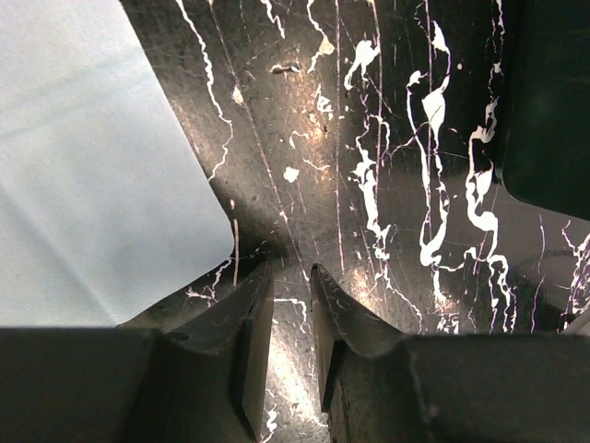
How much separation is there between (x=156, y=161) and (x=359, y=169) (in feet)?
0.279

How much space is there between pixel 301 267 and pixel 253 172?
0.163 ft

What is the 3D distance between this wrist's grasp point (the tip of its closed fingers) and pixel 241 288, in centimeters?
4.1

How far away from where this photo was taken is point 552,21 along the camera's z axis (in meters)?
0.160

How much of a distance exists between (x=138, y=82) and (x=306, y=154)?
0.065 meters

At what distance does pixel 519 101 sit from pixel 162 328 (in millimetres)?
199

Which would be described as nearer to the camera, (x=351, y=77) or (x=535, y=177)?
(x=351, y=77)

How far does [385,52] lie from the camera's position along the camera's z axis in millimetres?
147

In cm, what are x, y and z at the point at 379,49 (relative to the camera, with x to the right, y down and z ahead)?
(3.4, -7.1, 14.5)

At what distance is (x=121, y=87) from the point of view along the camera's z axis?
0.107 m

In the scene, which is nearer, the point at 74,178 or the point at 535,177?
the point at 74,178

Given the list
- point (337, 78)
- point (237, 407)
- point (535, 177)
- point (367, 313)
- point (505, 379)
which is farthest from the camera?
point (535, 177)

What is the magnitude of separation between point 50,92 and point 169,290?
7.4 cm

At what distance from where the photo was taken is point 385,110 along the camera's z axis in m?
0.156

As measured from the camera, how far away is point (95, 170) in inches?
4.35

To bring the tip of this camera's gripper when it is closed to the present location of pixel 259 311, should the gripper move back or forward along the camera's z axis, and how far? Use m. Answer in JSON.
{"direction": "back", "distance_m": 0.048}

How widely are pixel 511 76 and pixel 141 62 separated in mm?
181

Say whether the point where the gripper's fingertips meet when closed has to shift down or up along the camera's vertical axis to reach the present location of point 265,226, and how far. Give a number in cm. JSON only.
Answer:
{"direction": "up", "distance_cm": 1.9}

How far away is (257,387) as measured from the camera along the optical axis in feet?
0.337

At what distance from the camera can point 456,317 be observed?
0.234 m

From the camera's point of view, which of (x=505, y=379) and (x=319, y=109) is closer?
(x=505, y=379)

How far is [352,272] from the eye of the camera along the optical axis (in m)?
0.177

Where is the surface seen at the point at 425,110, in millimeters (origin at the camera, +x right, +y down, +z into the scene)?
(60, -53, 167)

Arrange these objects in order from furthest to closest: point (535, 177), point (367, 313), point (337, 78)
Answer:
1. point (535, 177)
2. point (337, 78)
3. point (367, 313)

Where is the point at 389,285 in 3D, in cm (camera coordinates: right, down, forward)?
(5.0, 3.3, 19.3)

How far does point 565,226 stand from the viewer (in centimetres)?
26.8

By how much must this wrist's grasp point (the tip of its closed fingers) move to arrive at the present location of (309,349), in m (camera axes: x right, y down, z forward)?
(0.008, 0.043, 0.030)
